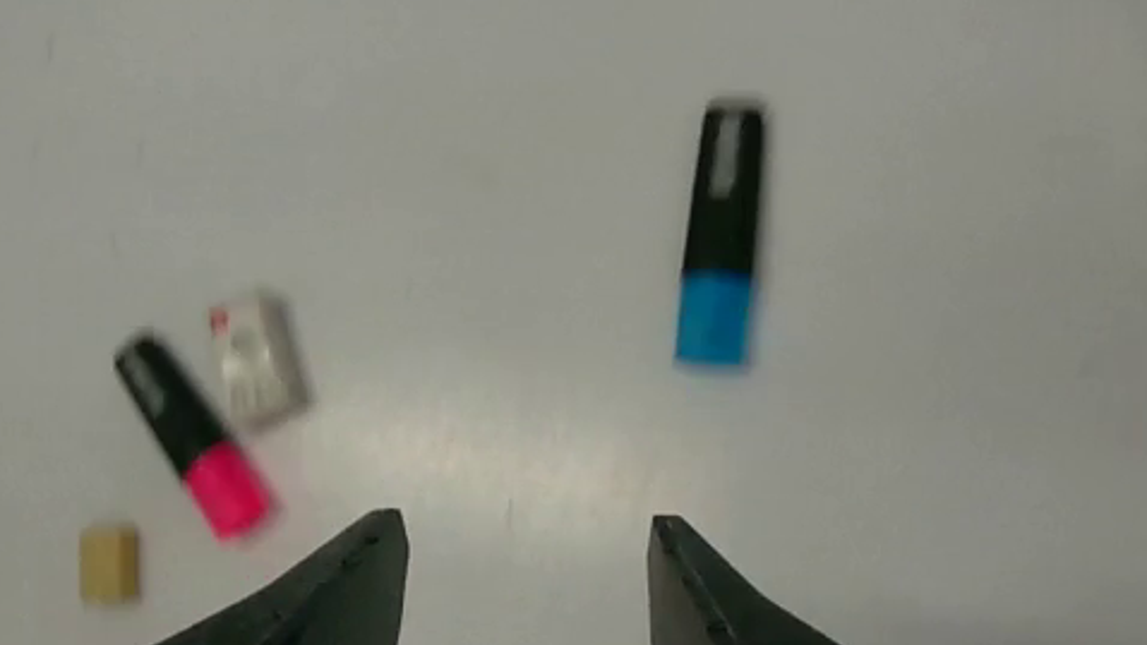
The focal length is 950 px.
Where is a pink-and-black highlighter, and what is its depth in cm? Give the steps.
Location: (236, 504)
Opposite edges: (166, 453), (216, 419)
Apparent size = √((216 - 166)² + (453 - 419)²) = 60 px
True size ≈ 2.5 cm
Distance = focal length × true size / apparent size = 950 × 2.5 / 60 = 39.6 cm
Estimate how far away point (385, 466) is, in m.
0.40
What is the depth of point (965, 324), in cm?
34.3
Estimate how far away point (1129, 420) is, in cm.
32.4
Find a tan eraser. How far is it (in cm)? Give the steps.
Location: (109, 547)
Opposite edges: (109, 523), (109, 603)
Apparent size = 603 - 523 = 80 px
True size ≈ 3.5 cm
Distance = focal length × true size / apparent size = 950 × 3.5 / 80 = 41.6 cm
